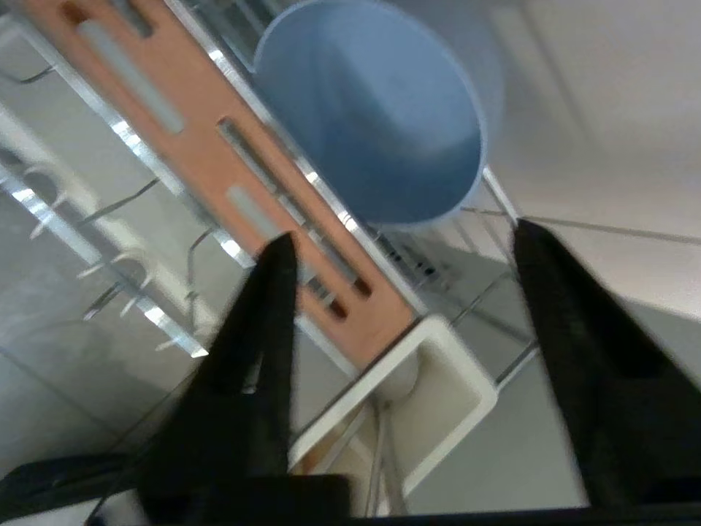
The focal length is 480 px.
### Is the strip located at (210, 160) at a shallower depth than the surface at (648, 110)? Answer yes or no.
Yes.

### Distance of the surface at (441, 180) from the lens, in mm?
246

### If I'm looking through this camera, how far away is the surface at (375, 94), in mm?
260

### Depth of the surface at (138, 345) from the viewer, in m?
0.784

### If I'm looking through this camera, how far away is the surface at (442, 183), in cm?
24.4

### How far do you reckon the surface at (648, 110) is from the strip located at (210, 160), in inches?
10.2

